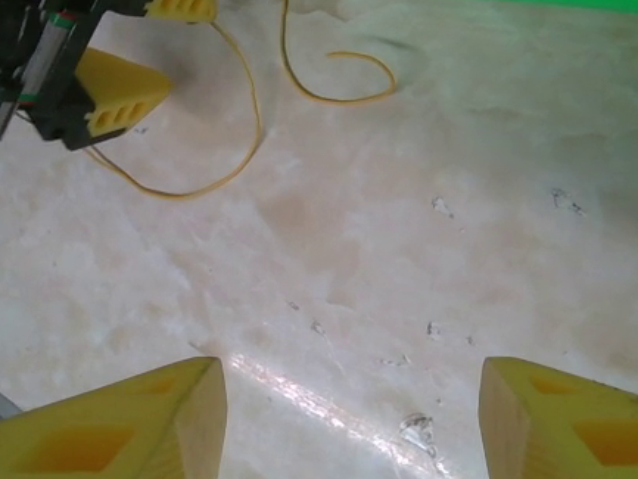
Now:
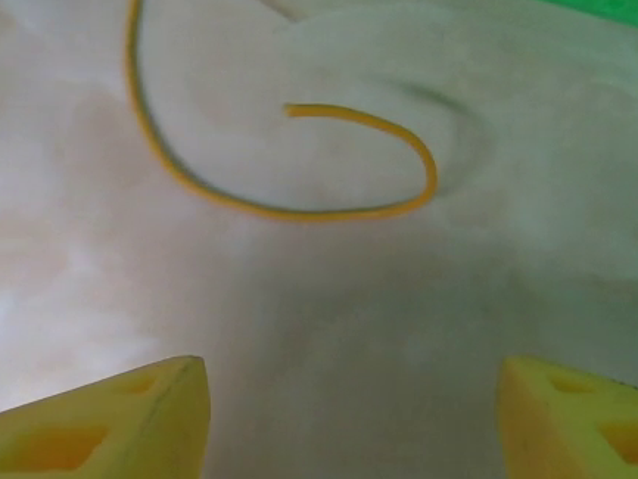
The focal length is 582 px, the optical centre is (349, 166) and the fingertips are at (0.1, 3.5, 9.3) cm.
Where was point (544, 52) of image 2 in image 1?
[451, 16]
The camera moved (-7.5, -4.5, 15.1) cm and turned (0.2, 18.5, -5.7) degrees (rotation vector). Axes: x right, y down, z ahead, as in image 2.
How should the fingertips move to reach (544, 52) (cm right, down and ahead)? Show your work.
Match in image 1: (451, 16)
Lens distortion: small
Corrected for the turn = (451, 16) rotated by (-0.2, -18.5, 5.7) degrees = (276, 21)
Parallax in x = 276 - 544 = -268 px
Pixels from centre = 276 - 349 = -73 px
Depth = (focal length × move right - pixels from centre × move ahead) / parallax = (582 × (-7.5) - (-73) × 15.1) / (-268) = (-4365 - (-1102.3)) / (-268) = -3262.7 / (-268) = 12.2 cm
Right of the camera = (x - centre x) × depth / focal length = (544 - 349) × 12.2 / 582 = 4.1 cm
Down from the camera = (y - centre y) × depth / focal length = (52 - 166) × 12.2 / 582 = -2.4 cm
Offset = (right, down, depth) - fingertips = (4.1, -2.4, 12.2) - (0.1, 3.5, 9.3) = (4.0, -5.9, 2.9) cm
Would the fingertips close on that exact spot? no
